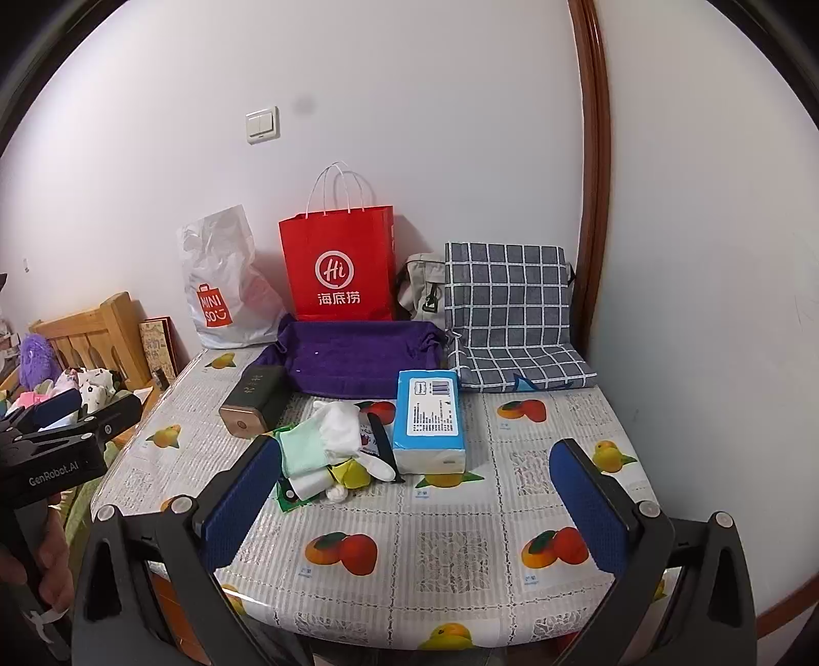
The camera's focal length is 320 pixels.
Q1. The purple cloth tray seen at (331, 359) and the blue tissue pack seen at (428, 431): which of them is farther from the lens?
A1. the purple cloth tray

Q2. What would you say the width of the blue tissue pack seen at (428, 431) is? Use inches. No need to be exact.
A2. 3 in

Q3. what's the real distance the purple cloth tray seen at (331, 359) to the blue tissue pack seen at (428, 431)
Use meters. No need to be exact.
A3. 0.31 m

